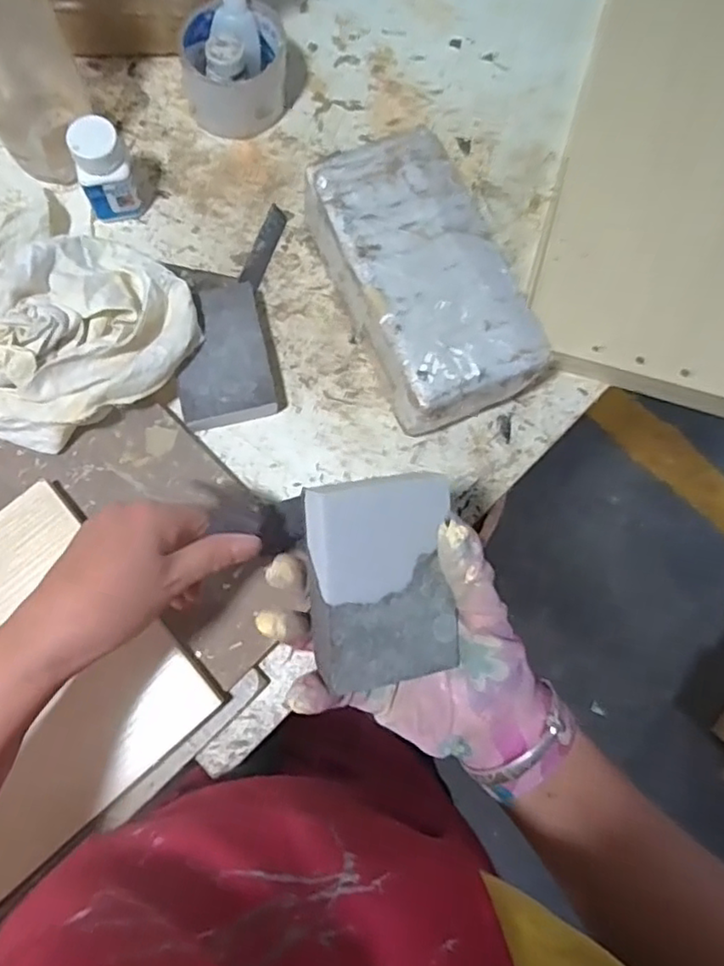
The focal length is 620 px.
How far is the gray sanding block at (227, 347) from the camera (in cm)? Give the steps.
Edge pixels: (230, 280), (230, 425)
Real size ≈ 10.9 cm
Size in the image = 425 - 280 = 145 px
Depth = focal length · real size / size in the image = 620 · 10.9 / 145 = 46.6 cm
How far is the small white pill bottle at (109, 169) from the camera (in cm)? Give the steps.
Edge pixels: (87, 114), (119, 221)
Real size ≈ 8.5 cm
Size in the image = √((119 - 87)² + (221 - 114)²) = 112 px
Depth = focal length · real size / size in the image = 620 · 8.5 / 112 = 47.1 cm
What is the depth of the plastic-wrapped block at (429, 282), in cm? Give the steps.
Edge pixels: (363, 144), (489, 408)
Real size ≈ 21.6 cm
Size in the image = √((489 - 363)² + (408 - 144)²) = 293 px
Depth = focal length · real size / size in the image = 620 · 21.6 / 293 = 45.7 cm
